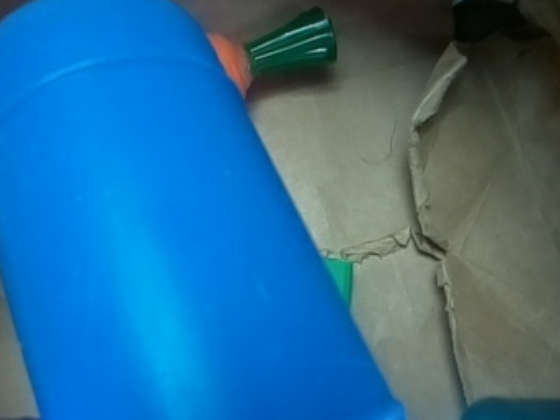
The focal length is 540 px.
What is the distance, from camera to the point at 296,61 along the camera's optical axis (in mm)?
194

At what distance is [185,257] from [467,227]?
144mm

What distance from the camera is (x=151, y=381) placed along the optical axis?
2.77 inches

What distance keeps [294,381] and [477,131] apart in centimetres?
15.9

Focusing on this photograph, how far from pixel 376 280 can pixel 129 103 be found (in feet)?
0.406

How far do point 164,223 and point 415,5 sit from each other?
163mm

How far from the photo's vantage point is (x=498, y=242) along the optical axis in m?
0.198

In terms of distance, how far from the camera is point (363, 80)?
0.210 m

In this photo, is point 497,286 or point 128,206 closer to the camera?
point 128,206

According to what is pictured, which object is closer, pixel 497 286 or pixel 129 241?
pixel 129 241

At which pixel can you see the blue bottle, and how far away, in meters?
(185,337), 0.073 meters

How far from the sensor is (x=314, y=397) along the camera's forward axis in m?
0.072

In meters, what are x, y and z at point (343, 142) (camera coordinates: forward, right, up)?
(0.204, 0.023, 0.025)

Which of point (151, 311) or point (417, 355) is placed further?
point (417, 355)

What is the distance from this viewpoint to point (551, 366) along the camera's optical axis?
18.8 cm

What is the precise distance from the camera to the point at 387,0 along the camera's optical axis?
0.204m

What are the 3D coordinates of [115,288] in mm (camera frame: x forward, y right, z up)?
(76, -24, -11)

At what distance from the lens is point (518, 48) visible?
7.94 inches
